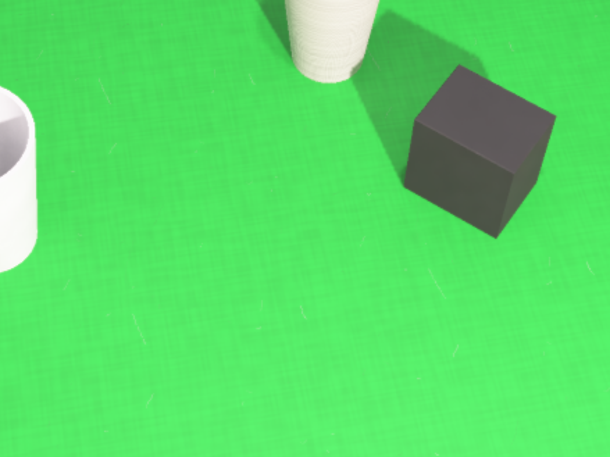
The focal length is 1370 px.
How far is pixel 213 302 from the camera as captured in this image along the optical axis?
2.775 ft

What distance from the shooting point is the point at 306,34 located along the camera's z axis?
901 millimetres

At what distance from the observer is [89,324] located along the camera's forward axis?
0.83 m

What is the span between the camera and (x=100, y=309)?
84.1 centimetres

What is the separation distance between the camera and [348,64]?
92.9 cm

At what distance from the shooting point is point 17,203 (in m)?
0.80

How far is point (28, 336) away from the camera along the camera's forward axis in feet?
2.72
